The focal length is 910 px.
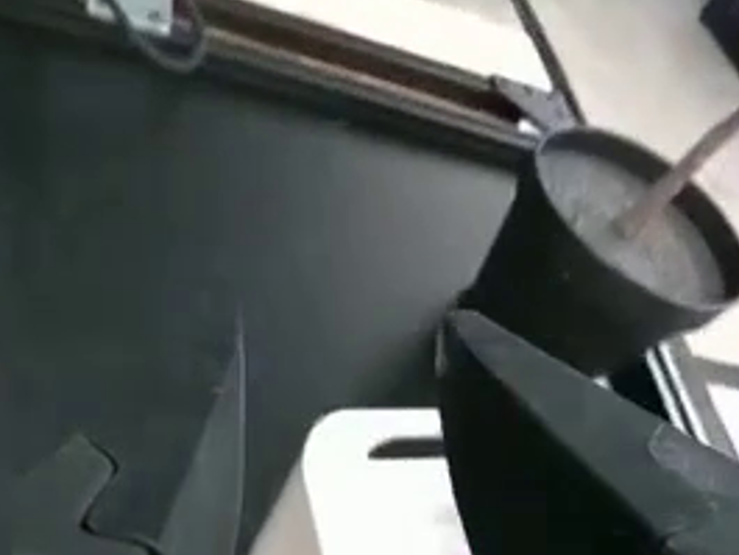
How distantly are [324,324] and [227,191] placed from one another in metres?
0.094

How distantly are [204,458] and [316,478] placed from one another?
0.737 ft

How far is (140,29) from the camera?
504 mm

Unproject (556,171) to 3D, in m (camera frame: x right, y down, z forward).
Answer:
(0.092, -0.054, 0.463)

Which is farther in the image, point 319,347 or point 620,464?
point 319,347

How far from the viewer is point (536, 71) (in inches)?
27.50

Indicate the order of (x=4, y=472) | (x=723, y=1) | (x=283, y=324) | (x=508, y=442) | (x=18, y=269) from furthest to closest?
(x=723, y=1) → (x=283, y=324) → (x=18, y=269) → (x=4, y=472) → (x=508, y=442)

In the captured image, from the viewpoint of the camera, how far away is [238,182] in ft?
1.598

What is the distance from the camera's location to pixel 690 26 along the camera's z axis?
3.269 metres

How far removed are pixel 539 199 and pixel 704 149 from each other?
0.075 meters

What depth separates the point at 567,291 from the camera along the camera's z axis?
0.434 m

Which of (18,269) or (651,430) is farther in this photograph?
(18,269)

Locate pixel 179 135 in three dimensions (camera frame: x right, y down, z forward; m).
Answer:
(-0.106, -0.079, 0.489)

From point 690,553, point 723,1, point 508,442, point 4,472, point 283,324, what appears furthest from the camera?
point 723,1

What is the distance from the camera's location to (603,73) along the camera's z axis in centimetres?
271.0

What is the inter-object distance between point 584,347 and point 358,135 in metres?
0.199

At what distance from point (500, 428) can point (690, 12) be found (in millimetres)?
3624

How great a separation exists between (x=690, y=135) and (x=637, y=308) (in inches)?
96.28

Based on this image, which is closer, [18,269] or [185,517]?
[185,517]

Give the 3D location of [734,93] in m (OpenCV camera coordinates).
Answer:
(1.182, -0.606, 3.034)

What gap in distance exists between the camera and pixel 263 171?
0.501 metres

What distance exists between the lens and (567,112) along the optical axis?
66.4 centimetres

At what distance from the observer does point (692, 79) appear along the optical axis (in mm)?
2980
